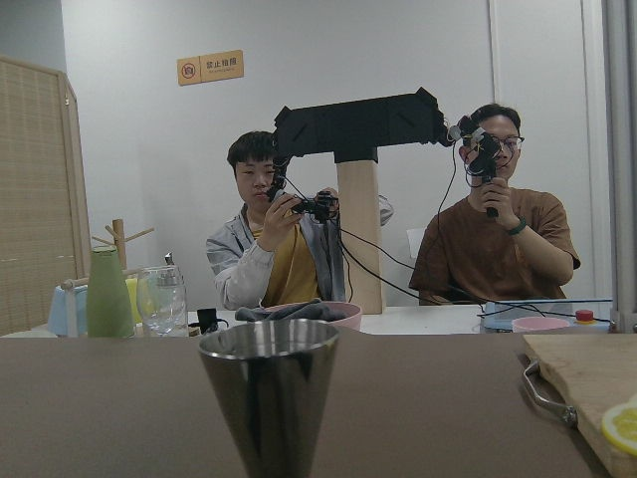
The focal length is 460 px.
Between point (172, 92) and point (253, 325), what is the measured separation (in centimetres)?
273.5

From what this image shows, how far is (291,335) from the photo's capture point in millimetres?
171

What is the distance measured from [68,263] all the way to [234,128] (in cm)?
112.5

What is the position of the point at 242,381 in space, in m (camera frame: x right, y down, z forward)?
(-0.022, 0.041, 0.135)

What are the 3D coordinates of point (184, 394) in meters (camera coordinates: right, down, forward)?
(-0.123, 0.140, 0.424)

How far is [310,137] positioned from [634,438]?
3.410 ft

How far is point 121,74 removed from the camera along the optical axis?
2.697 meters

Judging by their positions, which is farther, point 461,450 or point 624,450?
point 461,450

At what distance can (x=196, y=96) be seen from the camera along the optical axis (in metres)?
2.602

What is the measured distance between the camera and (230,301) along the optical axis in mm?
1359

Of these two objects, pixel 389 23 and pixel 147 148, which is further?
pixel 147 148

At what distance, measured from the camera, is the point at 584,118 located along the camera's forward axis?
2.201 meters

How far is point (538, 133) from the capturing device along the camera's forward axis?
7.393 feet

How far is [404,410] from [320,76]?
2.322m

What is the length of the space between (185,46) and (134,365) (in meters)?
2.473

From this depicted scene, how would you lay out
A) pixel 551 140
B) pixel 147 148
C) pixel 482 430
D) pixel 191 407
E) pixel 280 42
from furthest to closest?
pixel 147 148 > pixel 280 42 > pixel 551 140 > pixel 191 407 > pixel 482 430

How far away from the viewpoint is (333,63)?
2429mm

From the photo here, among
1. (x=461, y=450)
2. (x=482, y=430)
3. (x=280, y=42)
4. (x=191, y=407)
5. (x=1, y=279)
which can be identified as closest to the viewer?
(x=461, y=450)

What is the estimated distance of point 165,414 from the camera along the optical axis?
0.383 meters

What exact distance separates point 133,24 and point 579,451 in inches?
118.77

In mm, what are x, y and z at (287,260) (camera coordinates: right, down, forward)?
(-107, 63, 1558)

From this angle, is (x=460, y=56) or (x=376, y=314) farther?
(x=460, y=56)

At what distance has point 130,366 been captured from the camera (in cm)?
52.5
